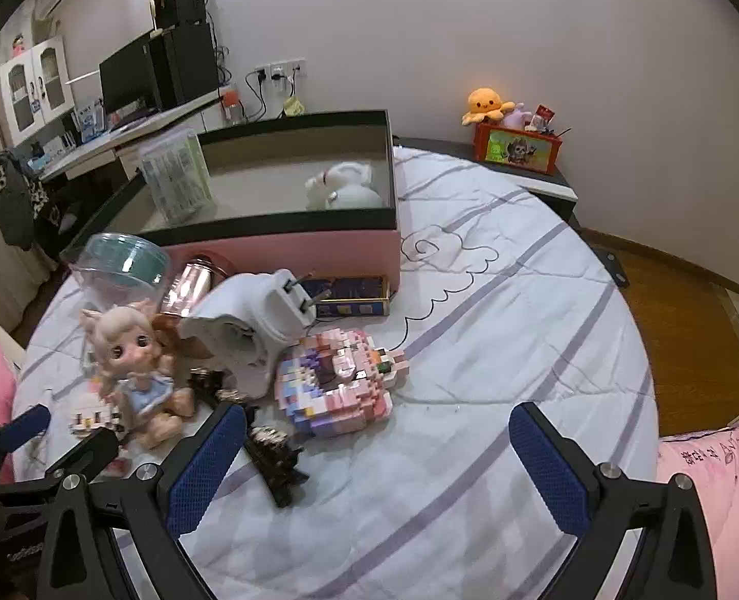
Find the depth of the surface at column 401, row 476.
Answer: 12.2 cm
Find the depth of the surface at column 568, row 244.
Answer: 22.9 cm
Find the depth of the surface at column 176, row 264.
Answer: 18.5 cm
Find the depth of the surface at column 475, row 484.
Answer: 11.5 cm
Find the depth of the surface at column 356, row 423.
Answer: 13.2 cm
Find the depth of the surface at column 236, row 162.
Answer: 35.1 cm
